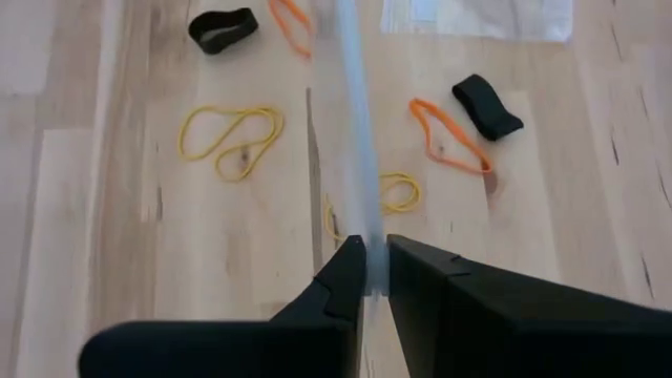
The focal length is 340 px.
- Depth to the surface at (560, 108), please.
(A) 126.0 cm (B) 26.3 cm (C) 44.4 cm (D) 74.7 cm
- (B)
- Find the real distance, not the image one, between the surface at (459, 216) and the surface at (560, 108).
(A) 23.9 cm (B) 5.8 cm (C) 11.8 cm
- (C)
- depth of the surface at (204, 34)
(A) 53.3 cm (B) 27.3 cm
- (B)
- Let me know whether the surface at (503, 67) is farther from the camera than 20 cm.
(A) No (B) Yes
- (B)
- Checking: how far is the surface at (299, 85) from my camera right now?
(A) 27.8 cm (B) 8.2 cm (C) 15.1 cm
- (A)
